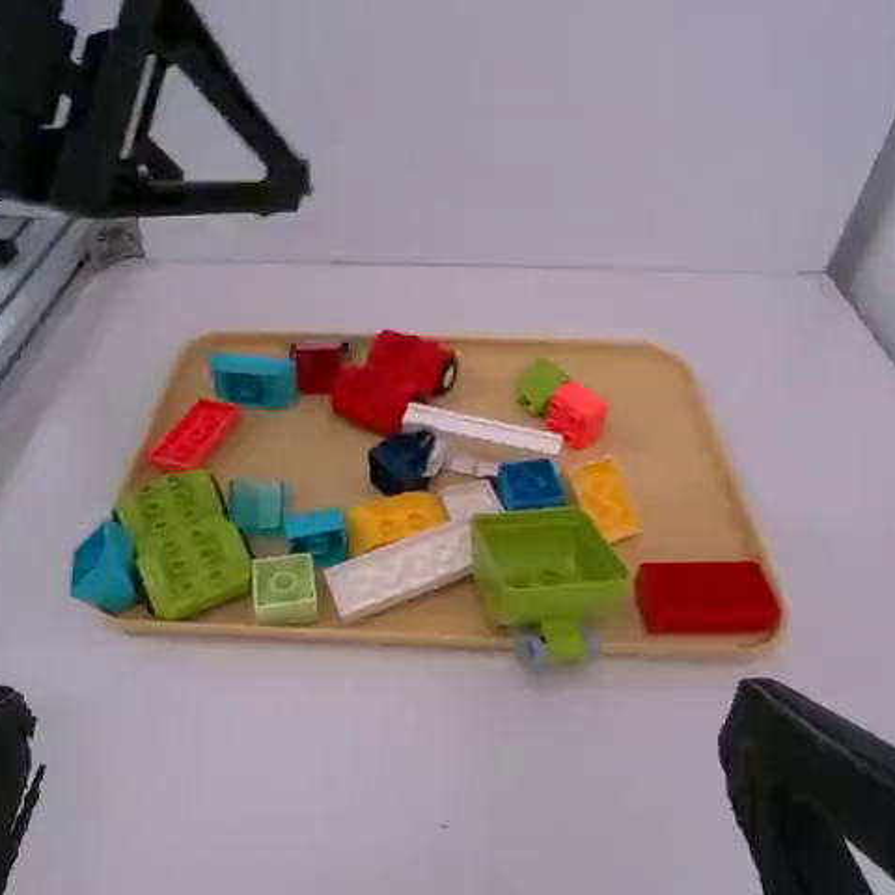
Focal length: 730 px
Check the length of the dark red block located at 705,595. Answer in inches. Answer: 2.8
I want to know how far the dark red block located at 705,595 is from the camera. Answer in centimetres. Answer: 37.8
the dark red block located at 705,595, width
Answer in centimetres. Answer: 3.8
